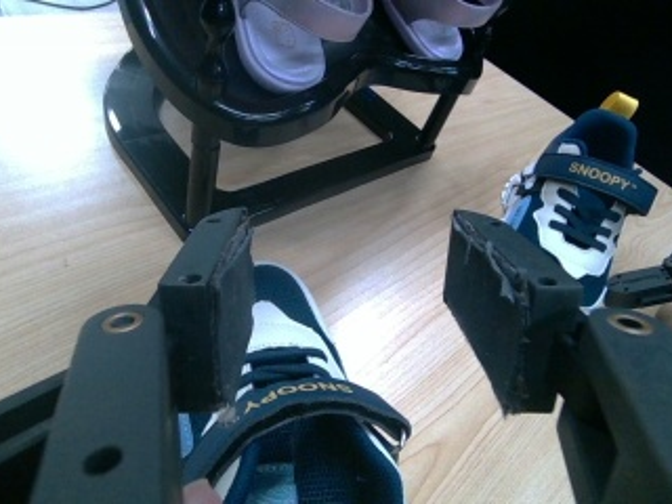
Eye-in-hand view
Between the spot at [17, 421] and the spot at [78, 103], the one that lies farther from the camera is the spot at [78, 103].
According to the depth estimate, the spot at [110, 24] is 17.2 inches from the camera.
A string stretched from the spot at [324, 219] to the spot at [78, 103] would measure 8.5 inches.
